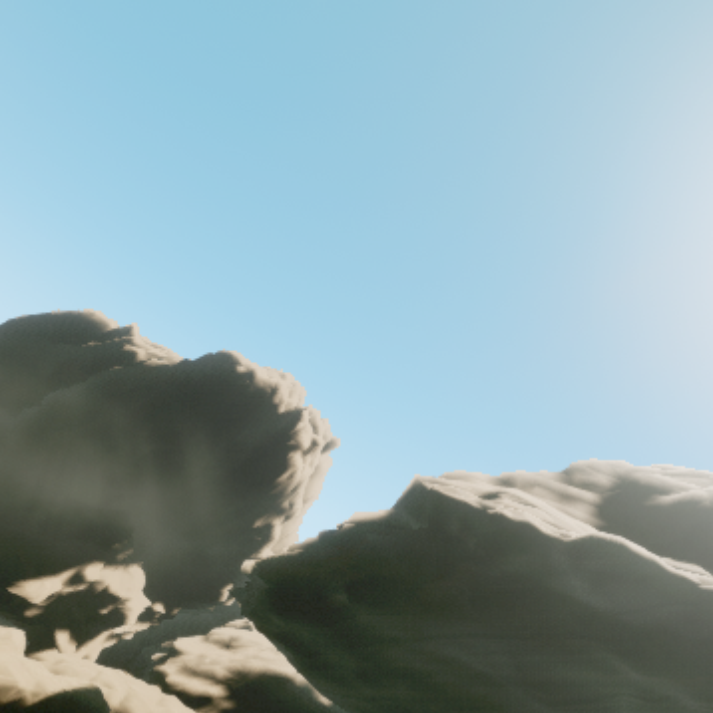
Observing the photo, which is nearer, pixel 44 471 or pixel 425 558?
pixel 425 558

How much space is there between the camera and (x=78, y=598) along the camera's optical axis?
132ft

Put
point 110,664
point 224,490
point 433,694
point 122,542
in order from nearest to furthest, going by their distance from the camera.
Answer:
1. point 433,694
2. point 122,542
3. point 224,490
4. point 110,664

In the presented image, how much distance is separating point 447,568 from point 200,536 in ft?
133

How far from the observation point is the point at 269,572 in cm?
1834

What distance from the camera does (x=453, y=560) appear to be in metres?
17.5

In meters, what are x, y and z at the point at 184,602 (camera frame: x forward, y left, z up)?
(54.81, 15.74, -22.68)

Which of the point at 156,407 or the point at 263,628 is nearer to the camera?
the point at 263,628

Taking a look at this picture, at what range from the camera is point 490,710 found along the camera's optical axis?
19893 mm

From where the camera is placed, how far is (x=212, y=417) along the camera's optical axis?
49.3 meters

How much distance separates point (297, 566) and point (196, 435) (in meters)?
31.8

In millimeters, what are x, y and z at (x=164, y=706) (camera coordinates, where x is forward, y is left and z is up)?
(34577, 11405, -20816)

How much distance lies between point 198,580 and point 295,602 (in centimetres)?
4035

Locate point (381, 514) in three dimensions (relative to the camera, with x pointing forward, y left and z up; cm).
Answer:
(2155, -86, -564)

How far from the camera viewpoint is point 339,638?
61.7 feet

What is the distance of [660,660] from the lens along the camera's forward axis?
1702cm

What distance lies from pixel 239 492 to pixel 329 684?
31844 mm

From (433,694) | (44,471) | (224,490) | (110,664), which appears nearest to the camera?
(433,694)

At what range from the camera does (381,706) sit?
2111cm

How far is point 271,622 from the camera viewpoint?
19.6m

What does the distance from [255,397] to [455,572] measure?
3604 centimetres

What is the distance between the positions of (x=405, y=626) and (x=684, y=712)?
898cm

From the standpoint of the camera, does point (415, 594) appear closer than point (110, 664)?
Yes
